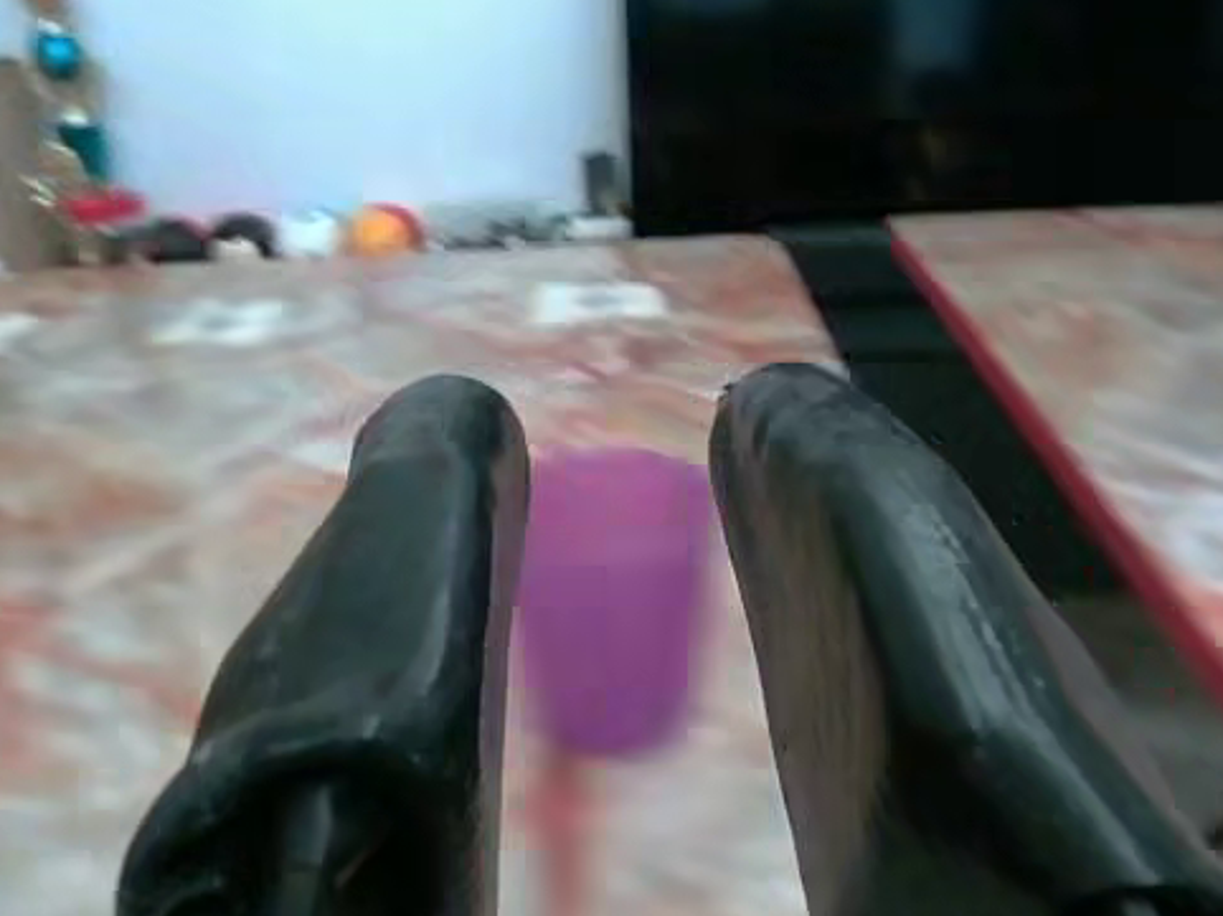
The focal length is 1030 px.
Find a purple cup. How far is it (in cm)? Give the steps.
Location: (602, 648)
Opposite edges: (593, 751), (628, 451)
Apparent span = sqrt((628 - 593)^2 + (751 - 451)^2) = 302 px
Real span: about 9.2 cm
Depth = focal length * real span / apparent span = 1030 * 9.2 / 302 = 31.4 cm
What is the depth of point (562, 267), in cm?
86.6
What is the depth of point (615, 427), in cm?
54.9
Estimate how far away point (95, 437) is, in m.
0.577
